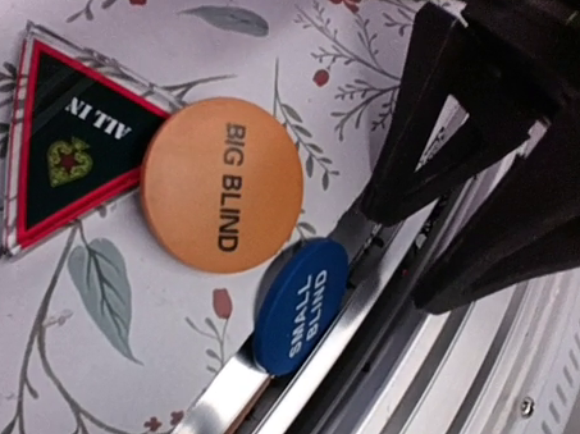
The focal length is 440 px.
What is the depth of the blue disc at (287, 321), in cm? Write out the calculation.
Physical size ~ 4.7 cm
Edges: (257, 365), (341, 245)
Apparent size = sqrt((341 - 257)**2 + (365 - 245)**2) = 146 px
Distance = focal length * physical size / apparent size = 440 * 4.7 / 146 = 14.2 cm
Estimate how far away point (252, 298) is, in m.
0.125
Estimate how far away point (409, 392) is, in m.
0.145
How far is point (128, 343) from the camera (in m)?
0.109
